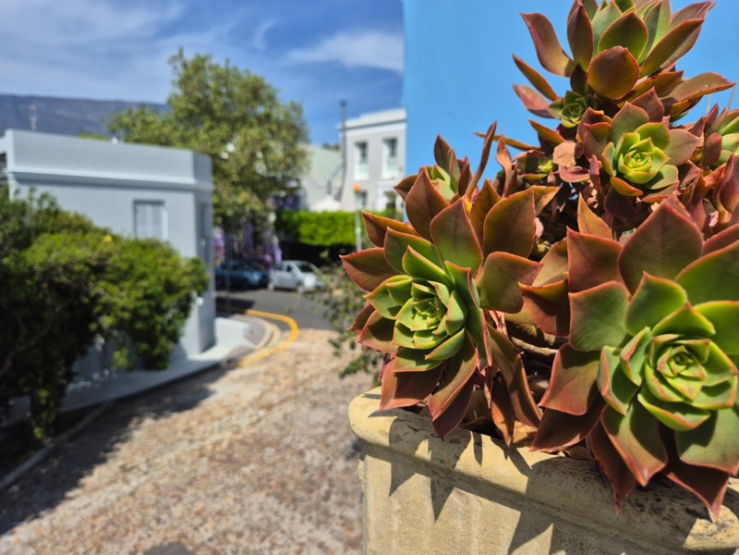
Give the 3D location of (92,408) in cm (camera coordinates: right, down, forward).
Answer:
(-487, 230, 839)

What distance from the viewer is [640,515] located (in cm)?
73

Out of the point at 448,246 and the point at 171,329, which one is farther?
the point at 171,329

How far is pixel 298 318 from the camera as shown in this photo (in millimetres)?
15930

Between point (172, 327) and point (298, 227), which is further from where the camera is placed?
point (298, 227)

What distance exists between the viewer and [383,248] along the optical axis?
3.21 feet

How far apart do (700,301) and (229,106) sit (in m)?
23.0

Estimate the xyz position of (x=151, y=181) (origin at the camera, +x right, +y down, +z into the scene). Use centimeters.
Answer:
(-497, -218, 1086)

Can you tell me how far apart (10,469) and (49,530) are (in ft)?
6.02

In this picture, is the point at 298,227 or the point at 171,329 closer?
the point at 171,329

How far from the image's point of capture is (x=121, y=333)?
24.8 ft

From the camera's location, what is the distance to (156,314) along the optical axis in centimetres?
779

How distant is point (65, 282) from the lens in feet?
21.3

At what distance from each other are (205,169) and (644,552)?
1322 centimetres

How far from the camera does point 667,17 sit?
3.43 feet

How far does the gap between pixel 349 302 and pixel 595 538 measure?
4.24 m

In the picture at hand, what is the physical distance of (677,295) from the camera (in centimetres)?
67

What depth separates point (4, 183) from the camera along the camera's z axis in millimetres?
8992

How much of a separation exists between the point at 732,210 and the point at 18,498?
7.24m

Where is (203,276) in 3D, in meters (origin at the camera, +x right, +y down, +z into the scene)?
(-3.31, -0.03, 9.52)

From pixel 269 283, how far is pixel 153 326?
15.6 meters

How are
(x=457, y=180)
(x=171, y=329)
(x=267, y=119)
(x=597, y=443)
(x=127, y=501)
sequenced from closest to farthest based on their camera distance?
(x=597, y=443), (x=457, y=180), (x=127, y=501), (x=171, y=329), (x=267, y=119)

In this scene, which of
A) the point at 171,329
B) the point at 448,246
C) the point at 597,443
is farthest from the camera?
the point at 171,329
